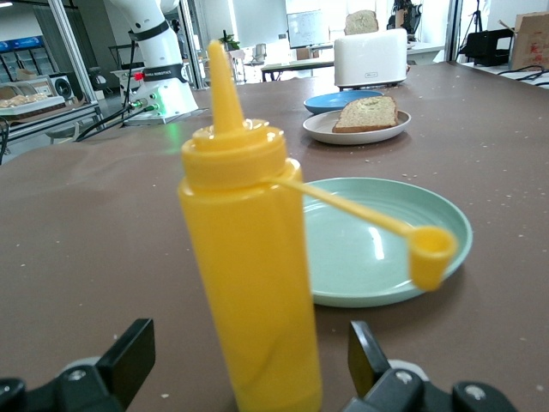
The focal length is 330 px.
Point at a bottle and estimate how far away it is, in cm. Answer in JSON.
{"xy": [244, 219], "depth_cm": 10.9}
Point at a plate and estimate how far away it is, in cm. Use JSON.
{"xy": [357, 259], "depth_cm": 28.1}
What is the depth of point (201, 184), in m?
0.11
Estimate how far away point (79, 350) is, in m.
0.23
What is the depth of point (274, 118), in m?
0.84
